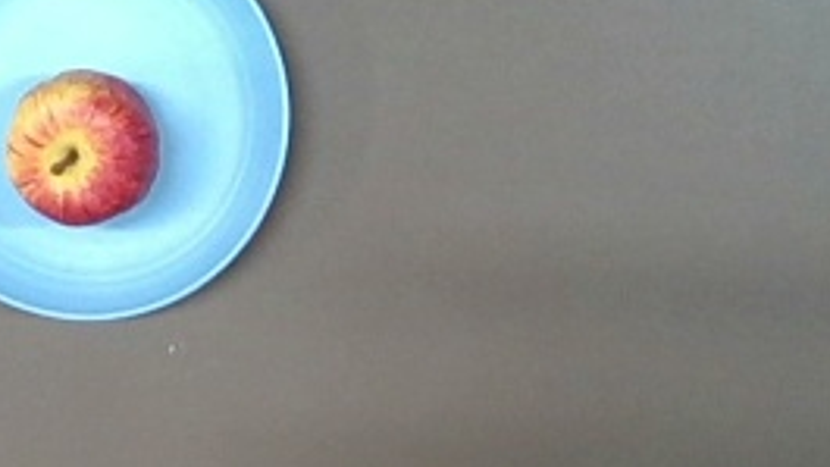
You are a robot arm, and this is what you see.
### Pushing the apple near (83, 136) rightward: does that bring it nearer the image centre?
yes

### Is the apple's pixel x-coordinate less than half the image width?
yes

